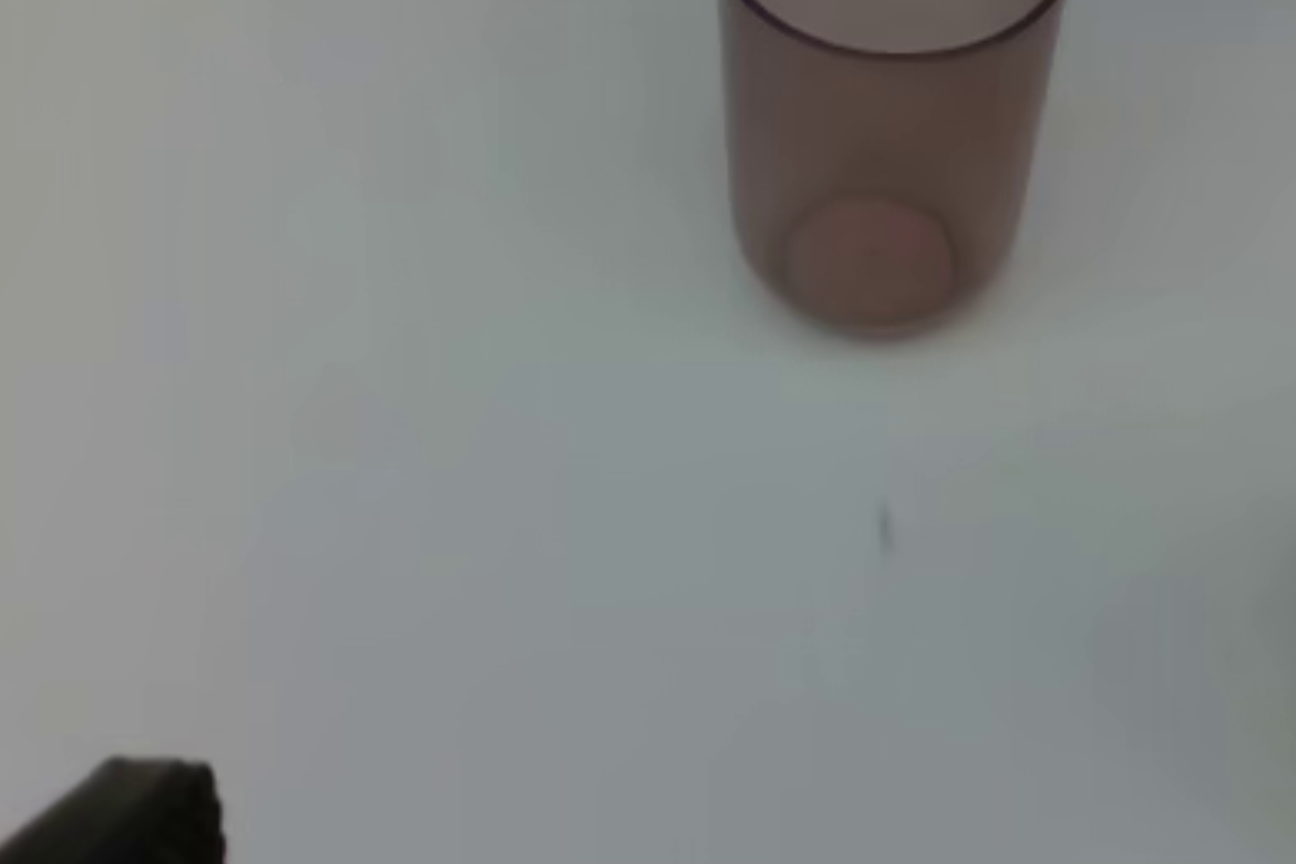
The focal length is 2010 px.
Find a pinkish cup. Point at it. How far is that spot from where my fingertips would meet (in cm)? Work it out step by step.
Where the fingertips would meet: pixel (854, 809), depth ≈ 12.4 cm
Pinkish cup: pixel (888, 61), depth ≈ 35.3 cm
Forward = object depth - fingertip depth = 35.3 - 12.4 = 22.9 cm
Right of the fingertips ≈ 1.2 cm
Down from the fingertips ≈ -7.5 cm
Total distance = √(forward² + right² + down²) = √(22.9² + 1.2² + (-7.5)²) = 24.1 cm
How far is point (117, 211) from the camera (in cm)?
45.1
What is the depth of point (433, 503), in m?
0.404
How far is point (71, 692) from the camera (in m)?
0.377
